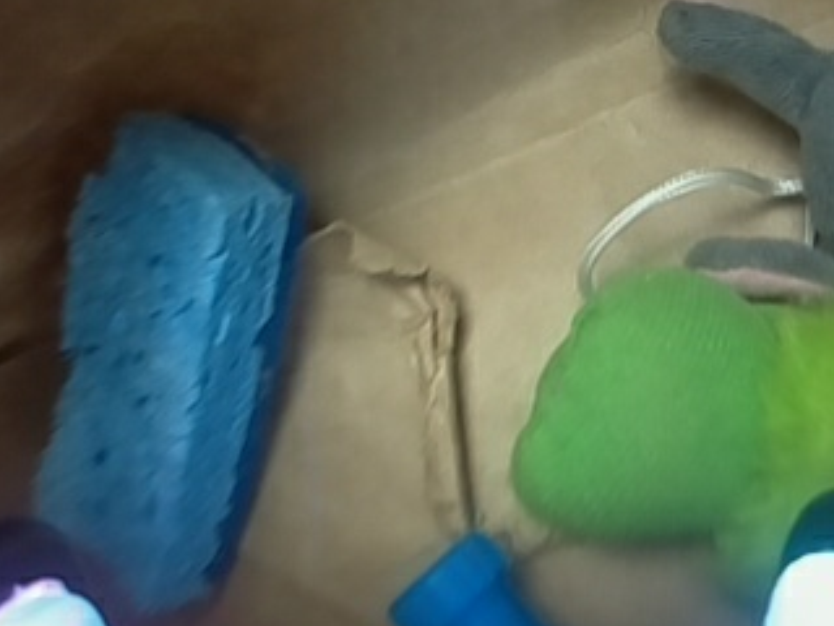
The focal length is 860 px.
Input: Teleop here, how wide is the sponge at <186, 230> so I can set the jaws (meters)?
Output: ~0.032 meters
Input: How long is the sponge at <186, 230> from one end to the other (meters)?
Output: ~0.070 meters
